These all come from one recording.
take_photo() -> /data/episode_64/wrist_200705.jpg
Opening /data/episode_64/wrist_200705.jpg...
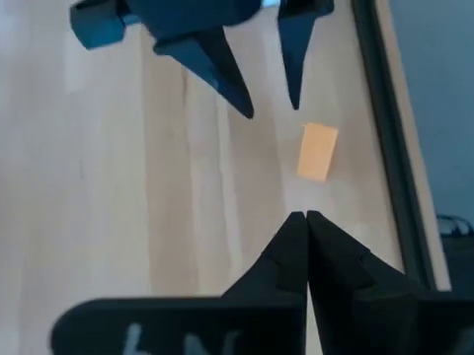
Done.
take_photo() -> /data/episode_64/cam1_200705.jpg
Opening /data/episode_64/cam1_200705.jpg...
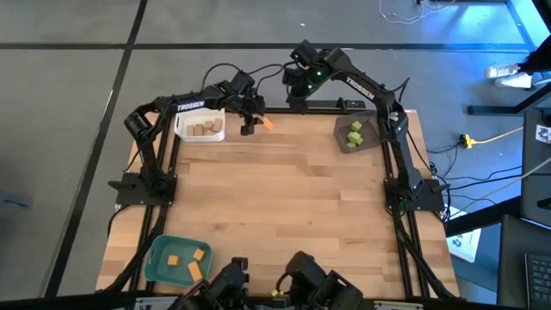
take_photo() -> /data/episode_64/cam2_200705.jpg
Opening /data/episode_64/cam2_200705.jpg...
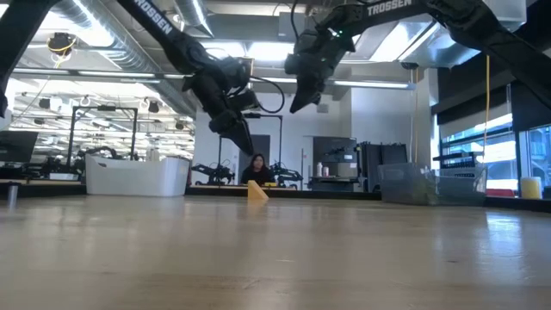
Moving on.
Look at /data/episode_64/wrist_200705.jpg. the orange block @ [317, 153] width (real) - 0.03 m
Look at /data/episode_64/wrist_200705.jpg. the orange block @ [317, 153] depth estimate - 0.32 m
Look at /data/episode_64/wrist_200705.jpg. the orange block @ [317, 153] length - 0.06 m
